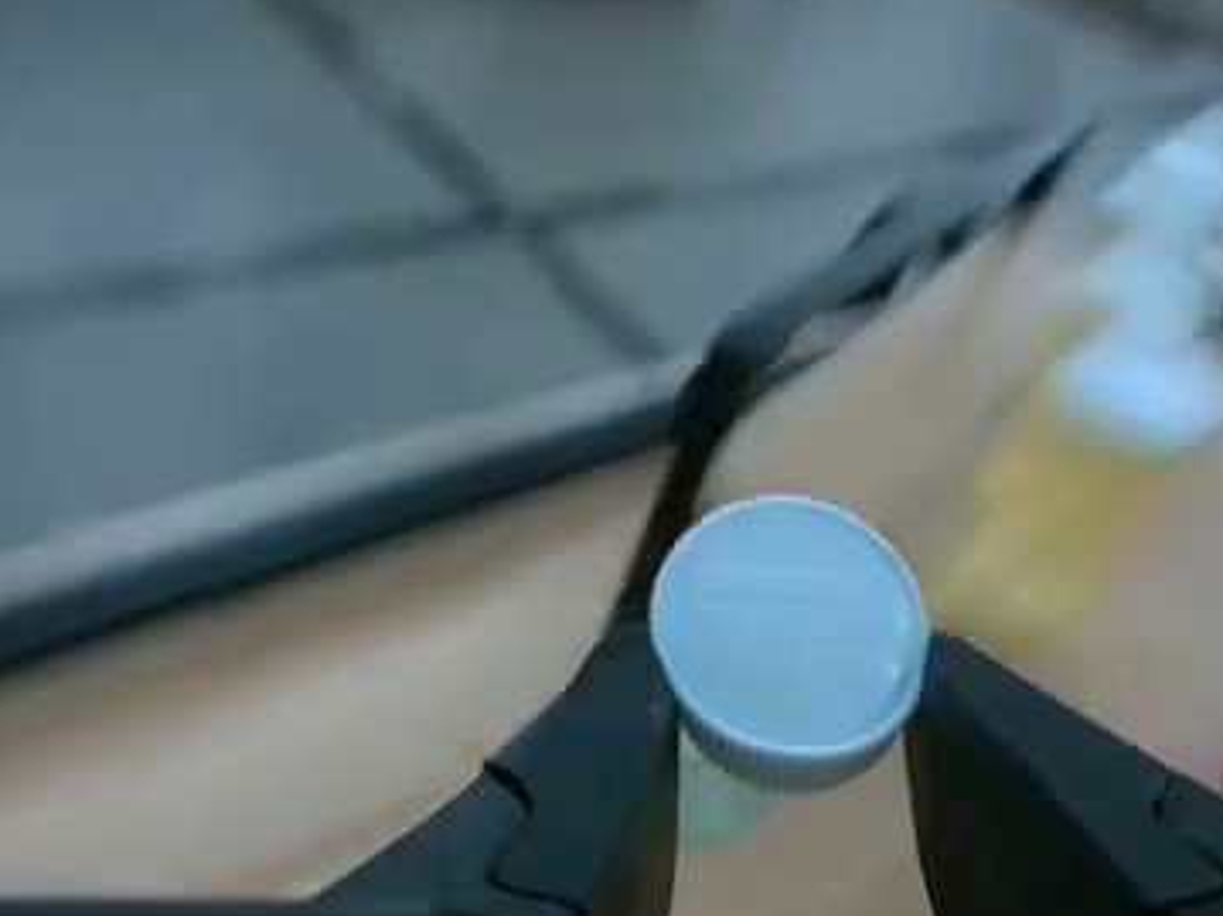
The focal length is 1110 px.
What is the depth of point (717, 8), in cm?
351.8
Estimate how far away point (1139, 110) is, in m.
3.771
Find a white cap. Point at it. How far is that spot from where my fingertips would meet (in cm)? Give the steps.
Where the fingertips would meet: pixel (811, 688), depth ≈ 11.0 cm
White cap: pixel (788, 641), depth ≈ 9.7 cm
Forward = object depth - fingertip depth = 9.7 - 11.0 = -1.3 cm
Right of the fingertips ≈ -0.3 cm
Down from the fingertips ≈ -0.6 cm
Total distance = √(forward² + right² + down²) = √((-1.3)² + (-0.3)² + (-0.6)²) = 1.5 cm
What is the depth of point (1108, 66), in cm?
408.2
